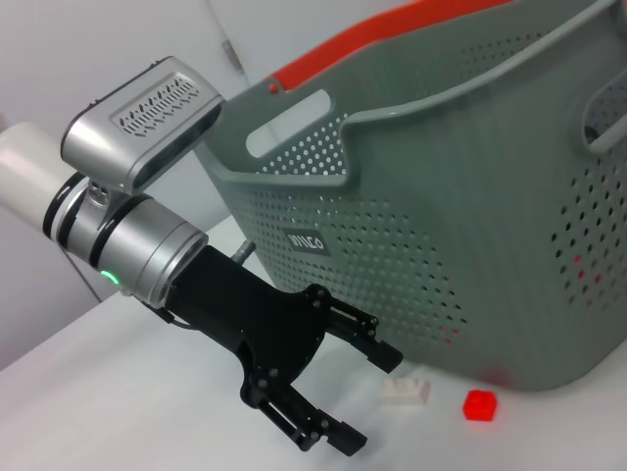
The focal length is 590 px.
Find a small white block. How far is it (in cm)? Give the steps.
Pixel: (402, 392)
Opposite edges: (382, 392), (429, 392)
Apparent size = 429 - 382 = 47 px
Real size ≈ 3.4 cm
Distance from the camera = focal length * real size / apparent size = 590 * 3.4 / 47 = 42.7 cm
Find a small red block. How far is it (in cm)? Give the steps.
Pixel: (480, 404)
Opposite edges: (464, 404), (496, 406)
Apparent size = sqrt((496 - 464)^2 + (406 - 404)^2) = 32 px
Real size ≈ 1.9 cm
Distance from the camera = focal length * real size / apparent size = 590 * 1.9 / 32 = 35.0 cm
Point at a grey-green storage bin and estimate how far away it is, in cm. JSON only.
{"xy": [452, 200], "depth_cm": 29.7}
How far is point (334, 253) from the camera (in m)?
0.41
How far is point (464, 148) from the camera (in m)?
0.28
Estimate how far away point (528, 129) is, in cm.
27.6
